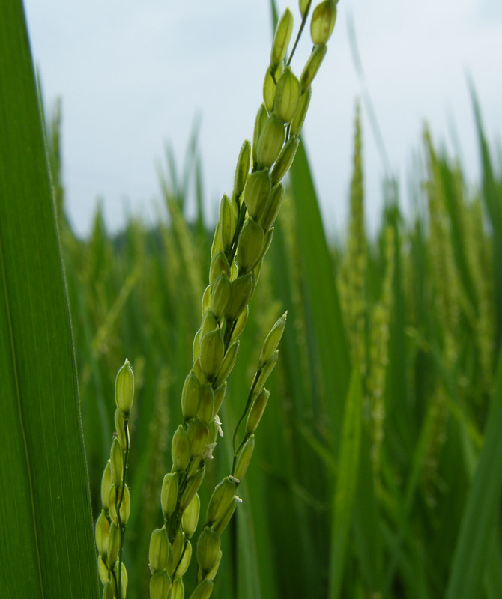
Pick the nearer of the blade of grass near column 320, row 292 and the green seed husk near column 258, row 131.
The green seed husk.
